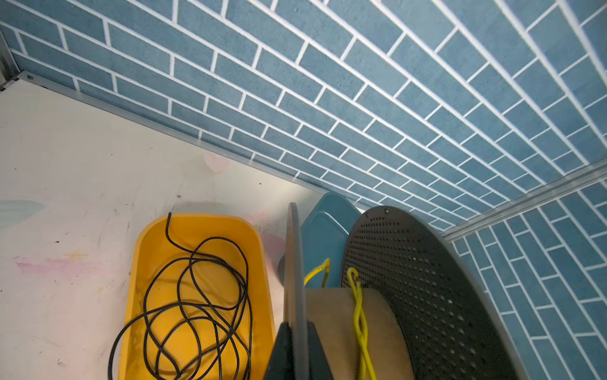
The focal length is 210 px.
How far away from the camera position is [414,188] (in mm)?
612

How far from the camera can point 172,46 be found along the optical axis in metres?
0.345

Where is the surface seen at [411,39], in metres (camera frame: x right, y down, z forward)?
(0.181, -0.245, 0.333)

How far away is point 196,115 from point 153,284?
314 millimetres

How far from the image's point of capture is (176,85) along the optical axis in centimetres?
39.5

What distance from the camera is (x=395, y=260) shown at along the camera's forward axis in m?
0.124

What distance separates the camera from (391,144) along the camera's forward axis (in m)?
0.491

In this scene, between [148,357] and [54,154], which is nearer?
[148,357]

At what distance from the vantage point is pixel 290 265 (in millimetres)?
102

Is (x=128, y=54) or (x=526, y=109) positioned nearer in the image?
(x=128, y=54)

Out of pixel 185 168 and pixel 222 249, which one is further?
pixel 185 168

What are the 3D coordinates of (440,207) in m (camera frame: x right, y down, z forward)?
(0.472, 0.001, 0.687)

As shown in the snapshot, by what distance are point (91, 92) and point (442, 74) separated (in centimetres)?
64.5

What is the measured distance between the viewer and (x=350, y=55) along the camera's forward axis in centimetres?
35.1

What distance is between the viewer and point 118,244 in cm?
30.4

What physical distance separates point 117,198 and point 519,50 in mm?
673

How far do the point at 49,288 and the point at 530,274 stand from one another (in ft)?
3.347

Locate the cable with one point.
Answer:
(358, 309)
